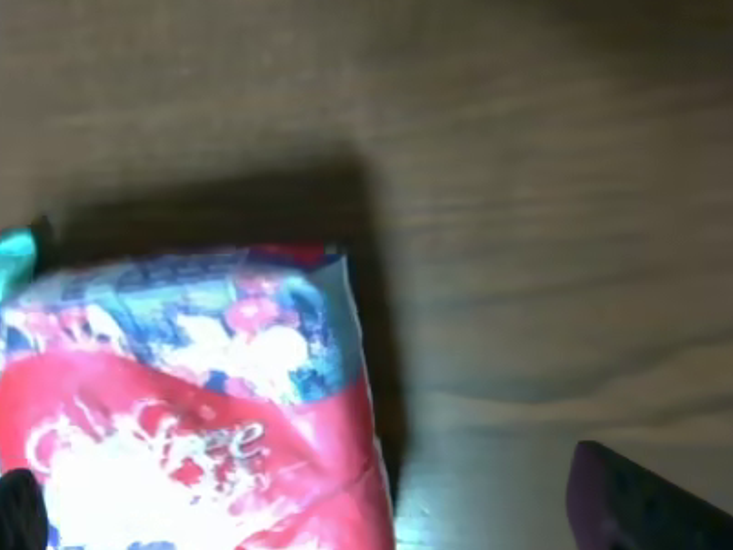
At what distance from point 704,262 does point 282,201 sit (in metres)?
0.141

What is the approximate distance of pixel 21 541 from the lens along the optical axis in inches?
3.16

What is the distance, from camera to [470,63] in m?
0.201

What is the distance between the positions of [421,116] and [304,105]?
0.040m

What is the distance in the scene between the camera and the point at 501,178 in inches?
8.15

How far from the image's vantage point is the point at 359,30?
7.93 inches

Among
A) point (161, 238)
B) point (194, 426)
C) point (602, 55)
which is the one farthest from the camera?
point (161, 238)

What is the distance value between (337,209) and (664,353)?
12.1 cm

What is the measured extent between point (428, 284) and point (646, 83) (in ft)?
0.303

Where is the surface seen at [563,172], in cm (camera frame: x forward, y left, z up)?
(20.5, -6.4, 3.4)

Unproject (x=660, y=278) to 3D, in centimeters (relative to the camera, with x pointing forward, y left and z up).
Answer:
(20.9, -9.6, -0.1)

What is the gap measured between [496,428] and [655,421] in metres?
0.053

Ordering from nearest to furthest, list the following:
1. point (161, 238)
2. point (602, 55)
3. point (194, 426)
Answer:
point (194, 426)
point (602, 55)
point (161, 238)

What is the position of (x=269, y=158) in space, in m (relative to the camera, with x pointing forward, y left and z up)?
(0.212, 0.035, 0.042)

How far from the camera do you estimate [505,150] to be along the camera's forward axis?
20.5 centimetres

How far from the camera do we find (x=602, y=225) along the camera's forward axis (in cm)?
20.7

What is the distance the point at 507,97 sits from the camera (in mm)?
202

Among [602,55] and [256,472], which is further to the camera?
[602,55]

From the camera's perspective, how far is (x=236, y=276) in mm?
165

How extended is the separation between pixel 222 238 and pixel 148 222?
1.17 inches

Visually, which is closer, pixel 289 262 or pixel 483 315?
pixel 289 262

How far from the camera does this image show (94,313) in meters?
0.170

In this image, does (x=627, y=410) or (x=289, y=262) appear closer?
(x=289, y=262)
